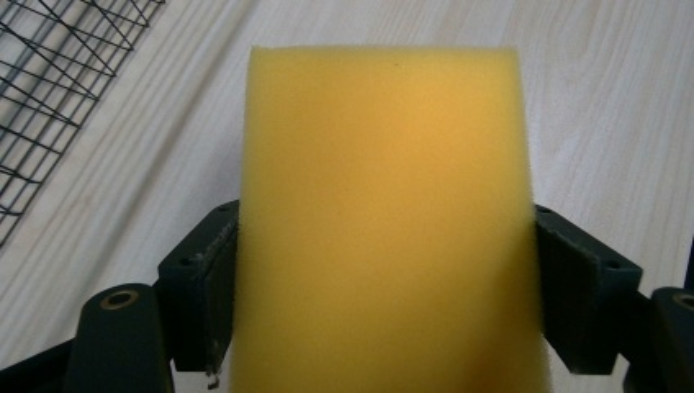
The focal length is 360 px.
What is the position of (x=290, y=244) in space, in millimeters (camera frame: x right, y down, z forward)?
(-12, 11, 77)

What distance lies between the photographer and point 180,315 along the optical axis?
2.59 inches

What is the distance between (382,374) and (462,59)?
7.3cm

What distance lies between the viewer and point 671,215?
15.4 cm

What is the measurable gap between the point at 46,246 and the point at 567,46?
0.793 ft

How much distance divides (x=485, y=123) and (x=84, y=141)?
0.154 meters

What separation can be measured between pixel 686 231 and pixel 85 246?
0.818 ft

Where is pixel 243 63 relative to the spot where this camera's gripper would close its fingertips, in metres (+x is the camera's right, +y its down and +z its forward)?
(-0.056, -0.065, 0.044)

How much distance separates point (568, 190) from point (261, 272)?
13.9cm

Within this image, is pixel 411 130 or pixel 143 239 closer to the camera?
pixel 411 130

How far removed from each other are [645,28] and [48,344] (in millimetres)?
294

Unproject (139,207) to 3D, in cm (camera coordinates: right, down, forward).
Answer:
(-8.2, 0.5, 14.1)

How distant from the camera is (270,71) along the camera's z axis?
84mm

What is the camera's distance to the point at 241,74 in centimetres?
15.5

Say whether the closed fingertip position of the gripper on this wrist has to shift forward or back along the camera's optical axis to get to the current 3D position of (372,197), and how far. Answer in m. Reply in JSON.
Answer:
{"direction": "back", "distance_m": 0.034}

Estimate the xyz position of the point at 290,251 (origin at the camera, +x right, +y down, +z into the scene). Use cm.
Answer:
(-1.2, 1.2, 7.7)

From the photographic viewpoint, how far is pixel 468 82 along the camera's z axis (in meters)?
0.083

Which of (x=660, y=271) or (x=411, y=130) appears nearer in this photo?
(x=411, y=130)

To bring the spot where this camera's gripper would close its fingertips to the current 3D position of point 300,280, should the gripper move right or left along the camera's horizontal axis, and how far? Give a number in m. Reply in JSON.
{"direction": "left", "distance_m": 0.020}

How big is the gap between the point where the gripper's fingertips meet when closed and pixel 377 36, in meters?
0.095

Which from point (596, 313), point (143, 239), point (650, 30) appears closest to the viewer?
point (596, 313)

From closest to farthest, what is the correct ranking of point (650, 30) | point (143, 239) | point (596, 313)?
point (596, 313) → point (143, 239) → point (650, 30)

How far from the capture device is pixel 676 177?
0.157m

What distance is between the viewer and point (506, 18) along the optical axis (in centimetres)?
16.9

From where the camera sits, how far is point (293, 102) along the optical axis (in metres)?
0.082

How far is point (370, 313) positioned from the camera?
2.96 inches

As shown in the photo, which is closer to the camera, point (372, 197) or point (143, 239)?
point (372, 197)
